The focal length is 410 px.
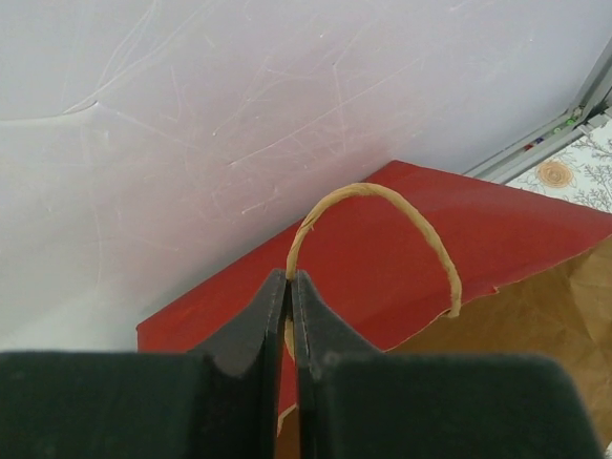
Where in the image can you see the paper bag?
(431, 234)

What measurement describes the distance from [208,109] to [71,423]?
25.8 centimetres

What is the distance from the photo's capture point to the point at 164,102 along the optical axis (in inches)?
9.63

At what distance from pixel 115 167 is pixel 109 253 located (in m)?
0.088

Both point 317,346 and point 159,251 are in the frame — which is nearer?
point 317,346

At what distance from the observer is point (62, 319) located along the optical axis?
350 mm

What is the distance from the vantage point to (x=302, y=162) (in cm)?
36.0

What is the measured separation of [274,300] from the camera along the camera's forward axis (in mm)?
111

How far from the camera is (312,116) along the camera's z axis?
321 mm

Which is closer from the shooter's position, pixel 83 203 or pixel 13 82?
pixel 13 82

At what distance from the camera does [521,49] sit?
40.4cm

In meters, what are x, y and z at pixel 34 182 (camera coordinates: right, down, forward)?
(-0.163, -0.028, 0.239)

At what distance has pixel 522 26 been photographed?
0.376m

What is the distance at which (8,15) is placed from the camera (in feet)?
0.570

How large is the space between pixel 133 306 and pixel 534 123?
55.5 centimetres

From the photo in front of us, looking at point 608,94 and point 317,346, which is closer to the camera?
point 317,346

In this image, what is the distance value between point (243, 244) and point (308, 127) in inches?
5.55

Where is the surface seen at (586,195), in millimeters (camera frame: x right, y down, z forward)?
(336, -40, 491)
